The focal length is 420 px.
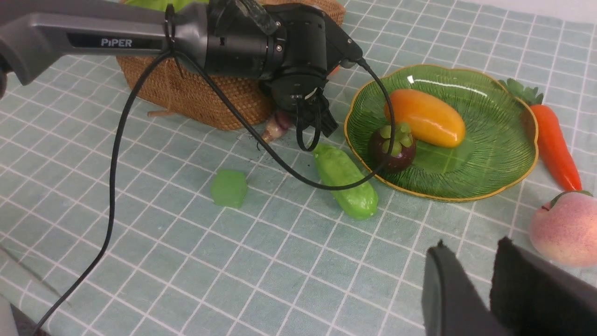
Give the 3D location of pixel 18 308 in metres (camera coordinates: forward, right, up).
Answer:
(0.494, -0.337, -0.155)

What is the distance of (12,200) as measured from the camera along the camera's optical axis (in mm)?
593

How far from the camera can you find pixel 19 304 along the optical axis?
0.495m

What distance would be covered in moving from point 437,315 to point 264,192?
49.2 centimetres

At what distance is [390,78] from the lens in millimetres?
647

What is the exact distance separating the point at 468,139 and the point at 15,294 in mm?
612

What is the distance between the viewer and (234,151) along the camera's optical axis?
2.032ft

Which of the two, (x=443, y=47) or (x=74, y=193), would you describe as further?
(x=443, y=47)

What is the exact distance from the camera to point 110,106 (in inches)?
27.62

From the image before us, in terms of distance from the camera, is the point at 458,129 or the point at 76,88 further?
the point at 76,88

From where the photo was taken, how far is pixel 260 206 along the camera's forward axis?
1.824ft

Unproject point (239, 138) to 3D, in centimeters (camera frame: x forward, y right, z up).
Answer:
(63.4, -10.1, 5.6)

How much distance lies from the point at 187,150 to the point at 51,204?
7.66 inches

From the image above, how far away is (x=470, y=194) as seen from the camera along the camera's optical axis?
0.530 meters

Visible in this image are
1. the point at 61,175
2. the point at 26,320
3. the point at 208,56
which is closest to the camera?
the point at 208,56

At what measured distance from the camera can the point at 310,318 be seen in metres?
0.462

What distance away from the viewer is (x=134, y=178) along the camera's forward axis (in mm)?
602

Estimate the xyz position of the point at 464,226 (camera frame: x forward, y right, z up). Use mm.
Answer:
(515, 190, -62)

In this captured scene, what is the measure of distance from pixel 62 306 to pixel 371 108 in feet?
1.563

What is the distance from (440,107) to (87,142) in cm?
52.4

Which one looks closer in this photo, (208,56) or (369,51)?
(208,56)

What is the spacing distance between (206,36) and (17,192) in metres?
0.429

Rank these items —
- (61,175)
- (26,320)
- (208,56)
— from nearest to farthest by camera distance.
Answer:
(208,56)
(26,320)
(61,175)
